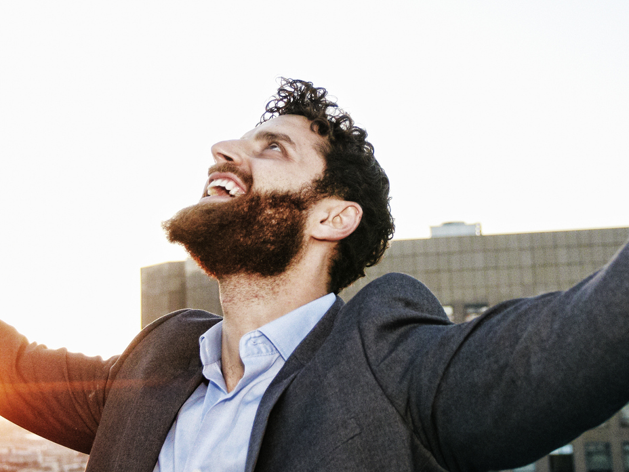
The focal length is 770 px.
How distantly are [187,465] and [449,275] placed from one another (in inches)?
2055

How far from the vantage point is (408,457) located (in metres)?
1.59

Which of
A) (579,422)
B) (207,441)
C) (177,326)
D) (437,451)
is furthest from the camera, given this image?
(177,326)

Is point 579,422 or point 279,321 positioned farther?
point 279,321

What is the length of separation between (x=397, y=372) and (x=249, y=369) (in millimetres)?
581

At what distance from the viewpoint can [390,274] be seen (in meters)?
1.91

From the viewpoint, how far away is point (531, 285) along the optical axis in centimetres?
5206

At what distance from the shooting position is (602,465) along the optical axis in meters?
48.9

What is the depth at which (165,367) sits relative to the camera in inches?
89.7

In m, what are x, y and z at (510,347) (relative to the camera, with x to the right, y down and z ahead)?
(0.33, 0.18, 1.31)

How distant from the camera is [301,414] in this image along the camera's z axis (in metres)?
1.72

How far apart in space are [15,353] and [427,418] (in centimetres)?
151

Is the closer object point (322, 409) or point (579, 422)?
point (579, 422)

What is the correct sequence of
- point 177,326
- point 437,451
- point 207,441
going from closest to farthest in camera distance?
point 437,451 → point 207,441 → point 177,326

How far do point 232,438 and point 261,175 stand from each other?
82cm

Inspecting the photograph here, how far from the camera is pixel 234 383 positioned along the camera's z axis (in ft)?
7.20

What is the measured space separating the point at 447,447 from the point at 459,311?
5057 cm

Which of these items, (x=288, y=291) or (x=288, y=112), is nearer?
(x=288, y=291)

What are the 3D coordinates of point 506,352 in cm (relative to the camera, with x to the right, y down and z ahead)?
(32, 19, 131)

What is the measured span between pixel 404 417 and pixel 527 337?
417 millimetres

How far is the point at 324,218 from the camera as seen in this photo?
2424 mm

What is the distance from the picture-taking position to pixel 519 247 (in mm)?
53035

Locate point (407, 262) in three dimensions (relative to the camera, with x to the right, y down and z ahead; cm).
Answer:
(633, 173, 5311)
